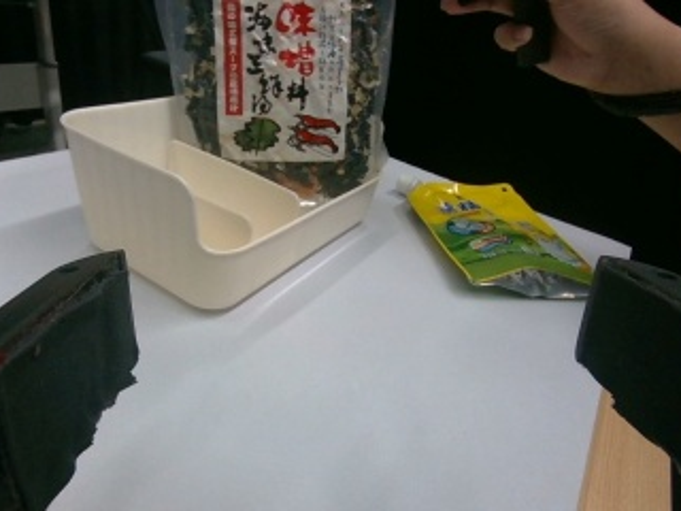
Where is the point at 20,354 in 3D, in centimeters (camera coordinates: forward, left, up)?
(5.4, 3.9, -1.2)

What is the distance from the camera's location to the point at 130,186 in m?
0.255

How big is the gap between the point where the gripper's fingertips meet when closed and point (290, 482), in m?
0.131

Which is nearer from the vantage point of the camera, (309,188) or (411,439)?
(411,439)

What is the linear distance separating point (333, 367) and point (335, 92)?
20.7cm

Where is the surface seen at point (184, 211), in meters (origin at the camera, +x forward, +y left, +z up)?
(0.240, 0.083, 0.023)

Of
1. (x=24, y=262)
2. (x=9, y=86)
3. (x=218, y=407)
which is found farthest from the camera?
(x=9, y=86)

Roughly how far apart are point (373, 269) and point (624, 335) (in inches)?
11.46

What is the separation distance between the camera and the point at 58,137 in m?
1.689

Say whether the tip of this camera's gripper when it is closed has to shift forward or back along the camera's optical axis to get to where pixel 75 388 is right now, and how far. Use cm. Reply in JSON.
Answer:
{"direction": "back", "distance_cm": 4.8}

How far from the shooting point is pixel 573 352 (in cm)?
33.1

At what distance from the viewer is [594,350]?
8.7 cm

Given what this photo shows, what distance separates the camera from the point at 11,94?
1535 mm

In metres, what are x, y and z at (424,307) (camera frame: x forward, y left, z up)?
(0.340, -0.061, -0.038)

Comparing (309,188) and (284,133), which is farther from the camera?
(309,188)

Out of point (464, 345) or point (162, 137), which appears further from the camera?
point (162, 137)

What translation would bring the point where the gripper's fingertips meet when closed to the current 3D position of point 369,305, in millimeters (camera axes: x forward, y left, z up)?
(215, -17, -28)

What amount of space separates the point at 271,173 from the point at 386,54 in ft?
0.421

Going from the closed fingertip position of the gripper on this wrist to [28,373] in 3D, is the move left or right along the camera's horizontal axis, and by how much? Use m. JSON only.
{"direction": "left", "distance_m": 0.042}

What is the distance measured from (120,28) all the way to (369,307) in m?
1.888

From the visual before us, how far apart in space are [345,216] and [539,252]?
164 millimetres

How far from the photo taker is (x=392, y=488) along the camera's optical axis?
8.33 inches

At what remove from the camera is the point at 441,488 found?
0.217 m

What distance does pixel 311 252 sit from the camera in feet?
1.189

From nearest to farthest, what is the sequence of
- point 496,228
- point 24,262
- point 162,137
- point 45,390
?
point 45,390
point 24,262
point 162,137
point 496,228

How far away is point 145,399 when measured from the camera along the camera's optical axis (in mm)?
223

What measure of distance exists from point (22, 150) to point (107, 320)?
222.0cm
